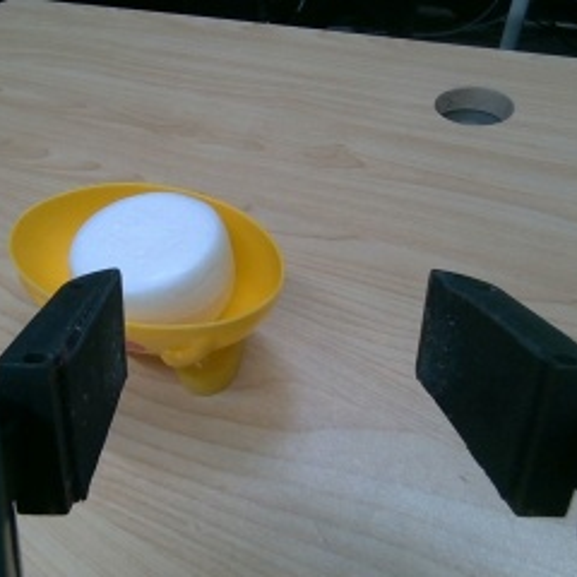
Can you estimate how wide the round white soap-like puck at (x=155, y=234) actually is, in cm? Best guess: 6.3 cm.
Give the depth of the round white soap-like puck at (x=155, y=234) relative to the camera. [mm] 208 mm, roughly.
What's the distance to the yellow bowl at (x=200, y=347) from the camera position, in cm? Somewhere near 19.4 cm.
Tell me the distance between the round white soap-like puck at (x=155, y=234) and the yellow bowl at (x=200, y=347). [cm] My estimate is 4.9 cm.
